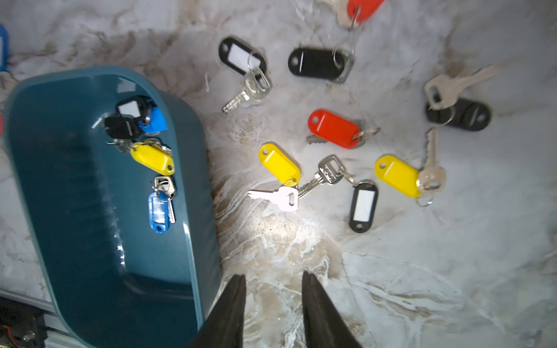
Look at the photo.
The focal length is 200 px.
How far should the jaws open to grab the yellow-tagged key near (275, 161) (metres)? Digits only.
0.022
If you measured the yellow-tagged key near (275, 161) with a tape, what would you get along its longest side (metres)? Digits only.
0.049
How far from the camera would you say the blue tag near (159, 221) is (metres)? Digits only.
0.228
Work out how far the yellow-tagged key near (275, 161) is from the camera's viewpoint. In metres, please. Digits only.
0.194
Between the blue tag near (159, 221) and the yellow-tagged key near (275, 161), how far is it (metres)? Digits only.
0.154
